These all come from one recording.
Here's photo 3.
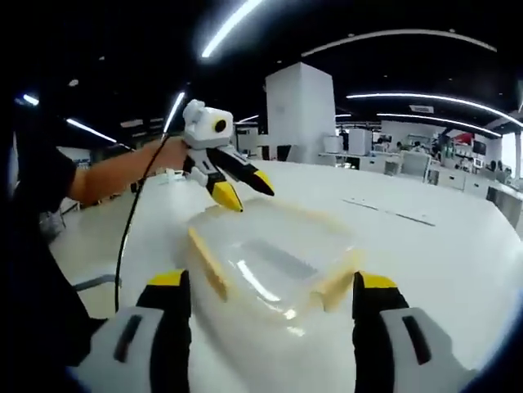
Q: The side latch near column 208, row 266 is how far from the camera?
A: 0.133 meters.
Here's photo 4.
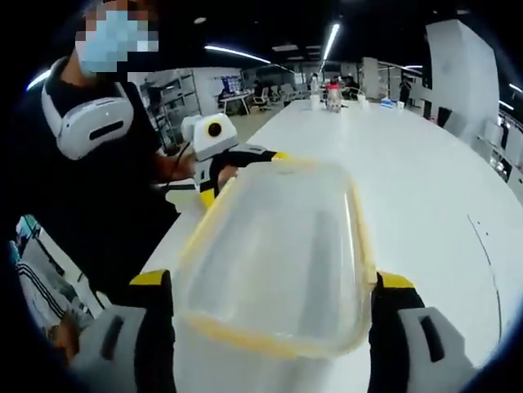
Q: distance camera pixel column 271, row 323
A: 0.134 meters.
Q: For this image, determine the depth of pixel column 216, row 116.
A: 0.244 meters.
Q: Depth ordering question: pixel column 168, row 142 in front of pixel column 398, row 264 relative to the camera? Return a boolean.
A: False
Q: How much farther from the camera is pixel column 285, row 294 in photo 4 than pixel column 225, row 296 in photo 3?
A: 0.048 meters.
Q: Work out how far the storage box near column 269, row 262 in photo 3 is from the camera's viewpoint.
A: 0.243 meters.
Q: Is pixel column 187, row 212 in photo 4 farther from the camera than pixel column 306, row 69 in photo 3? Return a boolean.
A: False
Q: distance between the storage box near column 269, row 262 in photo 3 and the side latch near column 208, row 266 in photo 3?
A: 0.126 meters.
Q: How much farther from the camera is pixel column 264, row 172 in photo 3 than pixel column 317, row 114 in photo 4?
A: 0.224 meters.
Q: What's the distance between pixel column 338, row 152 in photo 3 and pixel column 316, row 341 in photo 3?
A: 2.850 meters.
